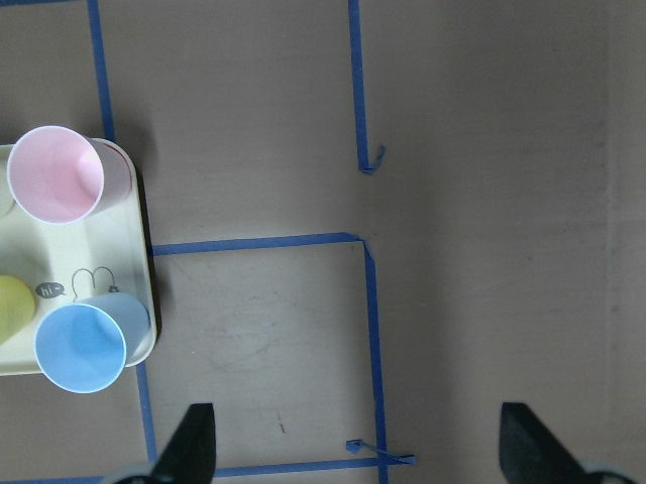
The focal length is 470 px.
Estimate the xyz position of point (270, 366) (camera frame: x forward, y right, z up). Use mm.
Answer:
(480, -57, -126)

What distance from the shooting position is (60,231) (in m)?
0.459

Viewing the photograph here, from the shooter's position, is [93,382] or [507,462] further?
[93,382]

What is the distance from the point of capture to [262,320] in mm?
473

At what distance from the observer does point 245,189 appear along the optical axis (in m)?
0.454

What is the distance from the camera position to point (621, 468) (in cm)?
49.9

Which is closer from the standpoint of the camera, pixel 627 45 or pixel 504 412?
pixel 504 412

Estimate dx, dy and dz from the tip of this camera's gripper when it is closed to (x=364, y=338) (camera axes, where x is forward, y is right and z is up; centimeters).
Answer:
(31.6, 2.8, -3.9)

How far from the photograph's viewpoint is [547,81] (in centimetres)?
44.3

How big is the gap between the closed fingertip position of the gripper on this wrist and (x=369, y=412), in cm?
35.0

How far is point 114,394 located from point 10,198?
0.219 metres

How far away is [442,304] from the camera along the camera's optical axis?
0.472 m

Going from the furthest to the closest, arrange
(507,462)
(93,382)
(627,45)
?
(627,45)
(93,382)
(507,462)

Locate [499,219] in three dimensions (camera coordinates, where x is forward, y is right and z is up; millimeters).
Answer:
(461, 171, 24)

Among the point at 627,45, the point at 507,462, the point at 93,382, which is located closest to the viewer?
the point at 507,462

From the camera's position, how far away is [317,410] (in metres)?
0.487

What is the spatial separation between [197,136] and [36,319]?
0.809 feet

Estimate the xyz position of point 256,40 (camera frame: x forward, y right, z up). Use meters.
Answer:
(0.435, -0.064, 0.189)

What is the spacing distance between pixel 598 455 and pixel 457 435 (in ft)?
0.504

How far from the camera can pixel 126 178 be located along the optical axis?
0.424 m

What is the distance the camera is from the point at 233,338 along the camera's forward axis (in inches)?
18.71

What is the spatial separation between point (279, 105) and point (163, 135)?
115 millimetres

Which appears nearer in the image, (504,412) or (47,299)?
(504,412)

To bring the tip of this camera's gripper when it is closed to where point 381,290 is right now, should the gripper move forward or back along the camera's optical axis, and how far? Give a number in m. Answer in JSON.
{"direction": "forward", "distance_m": 0.309}

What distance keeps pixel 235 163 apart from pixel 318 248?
11.5 centimetres

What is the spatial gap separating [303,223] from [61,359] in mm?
248

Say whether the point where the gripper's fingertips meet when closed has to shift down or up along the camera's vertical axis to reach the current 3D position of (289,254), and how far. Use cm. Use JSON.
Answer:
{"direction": "up", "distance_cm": 4.7}
